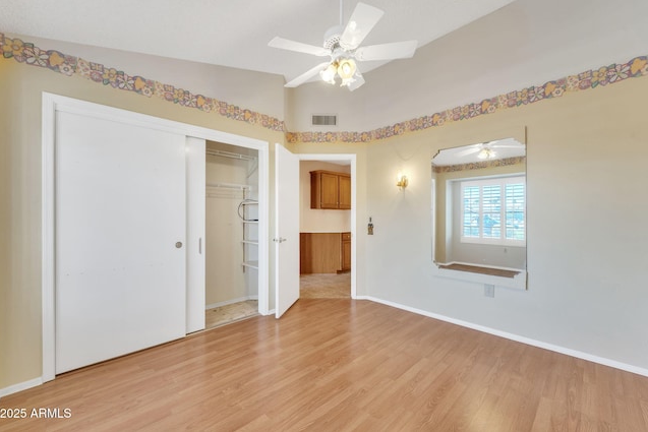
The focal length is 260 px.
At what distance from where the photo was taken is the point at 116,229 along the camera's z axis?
2.30 metres

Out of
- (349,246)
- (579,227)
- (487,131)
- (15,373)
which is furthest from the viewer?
(349,246)

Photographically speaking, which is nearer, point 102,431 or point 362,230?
point 102,431

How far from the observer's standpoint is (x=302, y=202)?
5.69 m

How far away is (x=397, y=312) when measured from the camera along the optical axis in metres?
3.45

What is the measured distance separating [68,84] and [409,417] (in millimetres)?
3462

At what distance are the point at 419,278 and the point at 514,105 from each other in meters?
2.18

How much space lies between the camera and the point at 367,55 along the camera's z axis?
1847mm

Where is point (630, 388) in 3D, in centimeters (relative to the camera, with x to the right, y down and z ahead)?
(222, 125, 191)

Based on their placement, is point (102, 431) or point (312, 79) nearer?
point (102, 431)

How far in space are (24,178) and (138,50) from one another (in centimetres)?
141

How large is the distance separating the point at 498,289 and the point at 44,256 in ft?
13.3

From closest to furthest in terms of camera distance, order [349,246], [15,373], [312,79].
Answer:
[15,373]
[312,79]
[349,246]

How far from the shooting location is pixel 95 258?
86.8 inches

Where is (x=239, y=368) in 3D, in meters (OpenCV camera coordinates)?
(-0.70, 1.26, 2.18)

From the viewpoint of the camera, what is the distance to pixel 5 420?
5.31 feet

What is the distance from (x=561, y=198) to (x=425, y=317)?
1901 mm

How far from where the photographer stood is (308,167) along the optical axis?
5784 mm

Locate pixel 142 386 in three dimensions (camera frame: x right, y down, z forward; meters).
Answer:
(-1.34, 1.27, 1.95)

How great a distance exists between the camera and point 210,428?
1.56 meters

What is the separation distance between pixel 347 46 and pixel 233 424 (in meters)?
2.49

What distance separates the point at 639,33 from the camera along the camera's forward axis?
206cm

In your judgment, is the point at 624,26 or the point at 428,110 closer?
the point at 624,26
